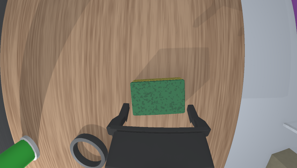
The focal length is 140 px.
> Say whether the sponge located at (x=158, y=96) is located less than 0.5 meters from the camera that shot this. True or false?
true
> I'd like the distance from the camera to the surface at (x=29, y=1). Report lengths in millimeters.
roughly 256 millimeters
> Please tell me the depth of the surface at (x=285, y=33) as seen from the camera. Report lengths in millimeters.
roughly 1034 millimeters
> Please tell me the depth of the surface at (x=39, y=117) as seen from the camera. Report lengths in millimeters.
roughly 302 millimeters
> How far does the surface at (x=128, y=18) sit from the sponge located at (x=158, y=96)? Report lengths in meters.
roughly 0.161 meters
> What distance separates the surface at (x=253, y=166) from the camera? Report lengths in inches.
roughly 51.2 inches
